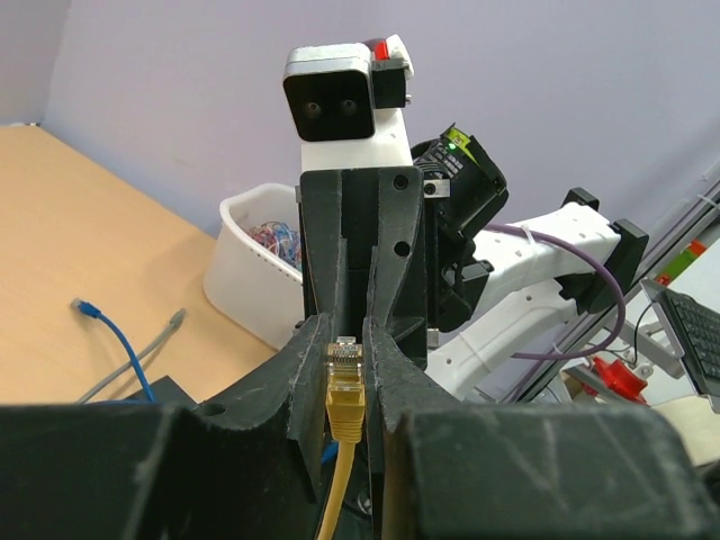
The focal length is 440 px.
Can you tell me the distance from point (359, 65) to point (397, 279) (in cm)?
10.0

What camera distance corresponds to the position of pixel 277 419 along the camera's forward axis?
2.59 inches

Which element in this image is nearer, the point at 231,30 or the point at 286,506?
the point at 286,506

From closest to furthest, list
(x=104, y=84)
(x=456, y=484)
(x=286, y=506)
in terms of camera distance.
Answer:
(x=456, y=484) < (x=286, y=506) < (x=104, y=84)

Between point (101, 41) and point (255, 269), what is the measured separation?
520mm

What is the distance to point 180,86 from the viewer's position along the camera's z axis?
0.758 m

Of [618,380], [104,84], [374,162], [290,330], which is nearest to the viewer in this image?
[374,162]

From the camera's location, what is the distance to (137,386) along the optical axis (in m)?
0.488

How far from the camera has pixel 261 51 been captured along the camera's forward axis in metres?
0.719

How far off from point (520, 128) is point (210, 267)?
0.537 m

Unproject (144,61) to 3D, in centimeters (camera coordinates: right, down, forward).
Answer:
(-37.6, -37.0, 75.0)

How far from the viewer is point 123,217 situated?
719mm

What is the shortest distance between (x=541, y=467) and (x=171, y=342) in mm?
600

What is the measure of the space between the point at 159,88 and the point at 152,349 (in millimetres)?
486

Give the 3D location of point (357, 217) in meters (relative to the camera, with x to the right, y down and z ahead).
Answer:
(-0.003, -0.029, 0.222)

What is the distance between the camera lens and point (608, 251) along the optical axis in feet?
1.452

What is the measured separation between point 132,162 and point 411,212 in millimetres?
787

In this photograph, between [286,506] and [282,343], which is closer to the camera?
[286,506]

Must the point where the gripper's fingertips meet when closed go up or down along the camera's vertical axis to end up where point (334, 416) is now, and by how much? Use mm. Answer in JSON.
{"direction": "down", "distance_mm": 28}

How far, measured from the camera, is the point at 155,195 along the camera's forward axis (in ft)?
2.759

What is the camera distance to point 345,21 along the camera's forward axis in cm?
68.6

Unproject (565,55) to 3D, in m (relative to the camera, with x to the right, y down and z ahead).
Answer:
(0.308, -0.336, 0.663)

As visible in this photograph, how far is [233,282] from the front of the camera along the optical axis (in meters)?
0.627

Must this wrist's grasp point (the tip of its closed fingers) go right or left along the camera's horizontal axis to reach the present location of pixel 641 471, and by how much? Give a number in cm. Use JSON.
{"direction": "right", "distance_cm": 2.5}

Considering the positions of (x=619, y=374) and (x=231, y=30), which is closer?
(x=231, y=30)

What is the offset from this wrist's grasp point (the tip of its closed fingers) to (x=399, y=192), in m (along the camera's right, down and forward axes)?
(0.024, -0.056, 0.063)

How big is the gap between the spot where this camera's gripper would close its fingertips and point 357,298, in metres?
0.071
